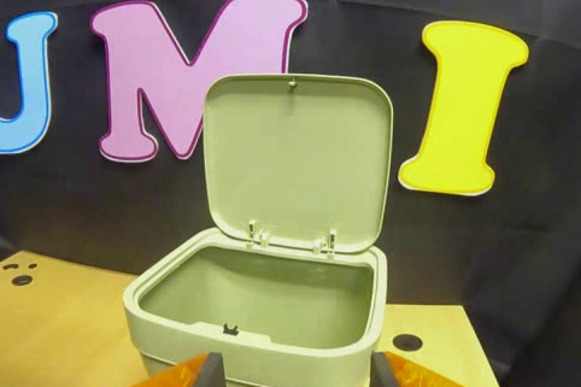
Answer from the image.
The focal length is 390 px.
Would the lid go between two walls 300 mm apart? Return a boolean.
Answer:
true
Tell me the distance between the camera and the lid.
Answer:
approximately 378 mm
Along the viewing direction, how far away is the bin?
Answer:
approximately 230 mm
